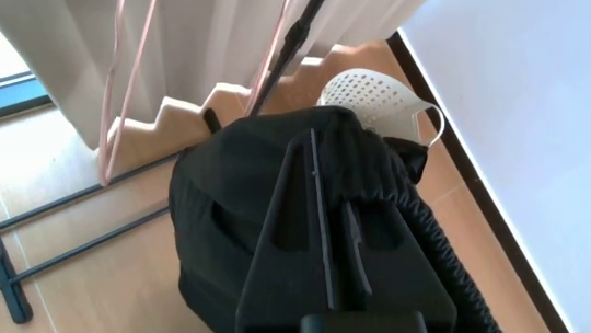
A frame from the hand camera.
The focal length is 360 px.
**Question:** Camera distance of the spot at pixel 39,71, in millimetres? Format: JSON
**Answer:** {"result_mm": 713}

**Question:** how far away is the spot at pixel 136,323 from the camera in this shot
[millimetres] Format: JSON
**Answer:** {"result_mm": 1120}

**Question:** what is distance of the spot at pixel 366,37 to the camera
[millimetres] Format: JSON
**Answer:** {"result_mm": 1607}

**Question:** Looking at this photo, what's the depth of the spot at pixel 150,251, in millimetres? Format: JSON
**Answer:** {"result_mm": 1186}

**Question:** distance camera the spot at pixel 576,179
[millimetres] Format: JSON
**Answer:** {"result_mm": 1290}

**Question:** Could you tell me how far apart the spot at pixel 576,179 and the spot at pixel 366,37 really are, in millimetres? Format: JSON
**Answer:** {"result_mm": 995}

